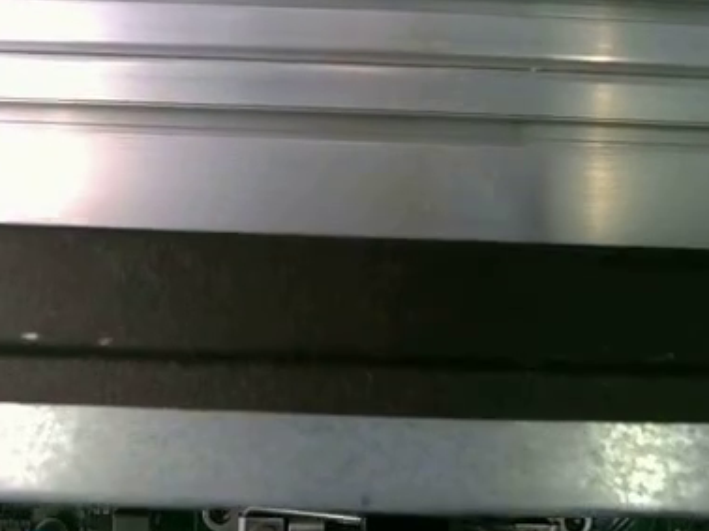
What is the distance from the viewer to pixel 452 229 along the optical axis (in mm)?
230

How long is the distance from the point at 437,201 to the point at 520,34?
0.06 meters

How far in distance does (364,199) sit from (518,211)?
4.8 cm

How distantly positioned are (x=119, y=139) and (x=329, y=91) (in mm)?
66

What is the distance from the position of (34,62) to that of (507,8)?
147 millimetres

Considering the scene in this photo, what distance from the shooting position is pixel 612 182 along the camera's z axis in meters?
0.23

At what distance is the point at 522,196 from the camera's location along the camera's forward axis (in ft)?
0.76

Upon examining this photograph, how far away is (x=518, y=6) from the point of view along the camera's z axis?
226mm

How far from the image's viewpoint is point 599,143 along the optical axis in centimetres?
23.1

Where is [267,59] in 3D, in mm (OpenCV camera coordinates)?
(-27, -64, 226)

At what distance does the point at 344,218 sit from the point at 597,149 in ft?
0.27

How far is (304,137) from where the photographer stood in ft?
0.75

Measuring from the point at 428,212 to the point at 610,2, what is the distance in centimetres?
8.7

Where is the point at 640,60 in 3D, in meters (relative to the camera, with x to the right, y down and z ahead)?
(0.090, -0.064, 0.228)

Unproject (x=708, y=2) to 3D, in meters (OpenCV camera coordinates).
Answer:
(0.112, -0.083, 0.228)

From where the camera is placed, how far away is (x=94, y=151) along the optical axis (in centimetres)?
22.6

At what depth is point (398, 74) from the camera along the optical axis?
228 mm

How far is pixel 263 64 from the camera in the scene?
8.91 inches
